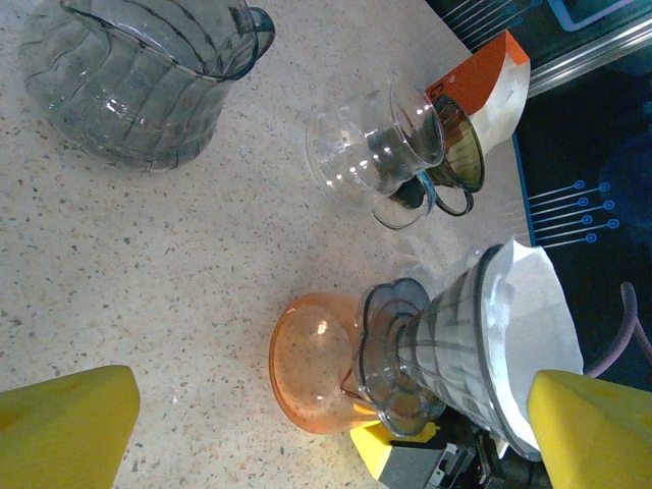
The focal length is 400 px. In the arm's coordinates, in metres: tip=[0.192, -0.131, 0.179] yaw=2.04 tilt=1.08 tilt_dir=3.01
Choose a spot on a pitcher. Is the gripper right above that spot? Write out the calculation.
Pitcher: at (132, 76)
Spot straight below the gripper: (96, 383)
Gap right in the image ≈ -0.031 m (measured in the arm's xy plane; from this camera angle, the point appears right of the landing spot)
Gap up in the image ≈ 0.135 m
Image right, in the arm's axes = (cos(yaw), sin(yaw)) = (cos(2.04), sin(2.04)) = (-0.452, 0.892)
Image up, in the arm's axes = (-sin(yaw), cos(yaw)) = (-0.892, -0.452)
Move = gap right * image right + gap up * image up = -0.031 * (-0.452, 0.892) + 0.135 * (-0.892, -0.452) = (-0.106, -0.089) m
Goal = tip + move = (0.192, -0.131) + (-0.106, -0.089) = (0.086, -0.220) m
Length of the move = sqrt((-0.106)^2 + (-0.089)^2) = 0.138 m
Lined up (within 0.02 m)? 0.138 >= 0.02, so no
